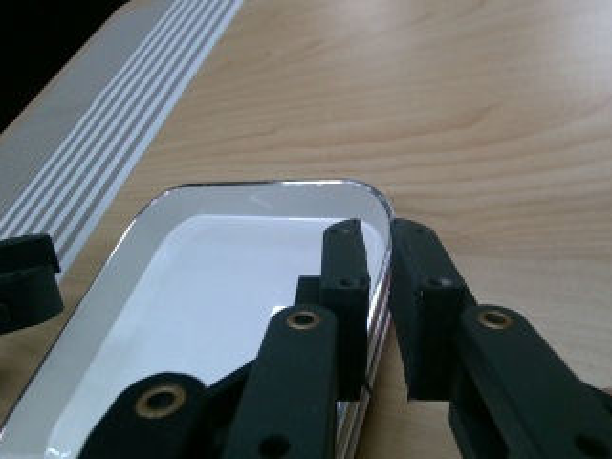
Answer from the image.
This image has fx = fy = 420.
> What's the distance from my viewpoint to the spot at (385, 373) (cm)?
approximately 14.5 cm
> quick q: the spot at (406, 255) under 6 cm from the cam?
nope
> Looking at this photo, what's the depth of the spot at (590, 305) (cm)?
approximately 12.8 cm
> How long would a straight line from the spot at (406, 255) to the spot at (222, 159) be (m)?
approximately 0.220 m
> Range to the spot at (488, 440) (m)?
approximately 0.062 m
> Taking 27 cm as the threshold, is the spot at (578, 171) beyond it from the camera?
nope
